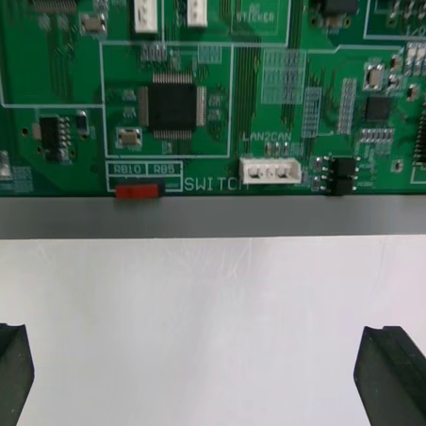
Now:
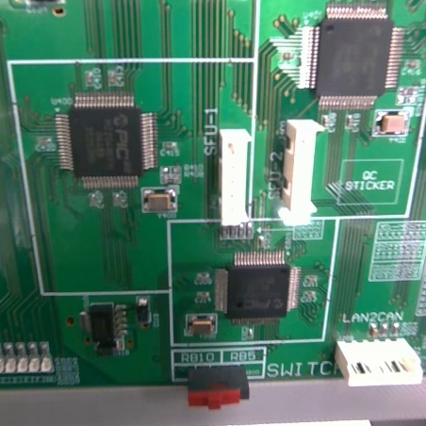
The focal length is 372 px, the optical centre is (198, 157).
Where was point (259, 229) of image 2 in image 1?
[171, 52]
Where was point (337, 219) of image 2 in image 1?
[232, 45]
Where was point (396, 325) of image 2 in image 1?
[285, 144]
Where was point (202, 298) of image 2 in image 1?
[129, 113]
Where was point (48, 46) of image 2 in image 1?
out of view
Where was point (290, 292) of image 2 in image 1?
[198, 109]
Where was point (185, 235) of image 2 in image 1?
[113, 55]
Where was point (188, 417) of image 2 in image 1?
[122, 227]
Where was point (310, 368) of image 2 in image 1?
[219, 182]
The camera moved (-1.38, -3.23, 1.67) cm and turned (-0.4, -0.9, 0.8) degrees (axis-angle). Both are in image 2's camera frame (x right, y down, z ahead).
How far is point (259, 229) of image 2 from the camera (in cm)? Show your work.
Same point in image 1: (171, 52)
Lens distortion: small
With the camera's turn undone = (171, 52) rotated by (0.4, 0.9, -0.8) degrees = (175, 50)
Parallax in y = 50 − 229 = -179 px
Pixels from centre = 50 − 157 = -107 px
Depth = (focal length × move down − pixels from centre × move ahead) ÷ parallax = (372 × (-3.23) − (-107) × 1.67) ÷ (-179) = (-1201.56 − (-178.69)) ÷ (-179) = -1022.87 ÷ (-179) = 5.7 cm
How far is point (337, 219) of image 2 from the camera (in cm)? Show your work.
Same point in image 1: (232, 45)
Lens distortion: small
With the camera's turn undone = (232, 45) rotated by (0.4, 0.9, -0.8) degrees = (236, 41)
Parallax in y = 41 − 219 = -178 px
Pixels from centre = 41 − 157 = -116 px
Depth = (focal length × move down − pixels from centre × move ahead) ÷ parallax = (372 × (-3.23) − (-116) × 1.67) ÷ (-178) = (-1201.56 − (-193.72)) ÷ (-178) = -1007.84 ÷ (-178) = 5.7 cm
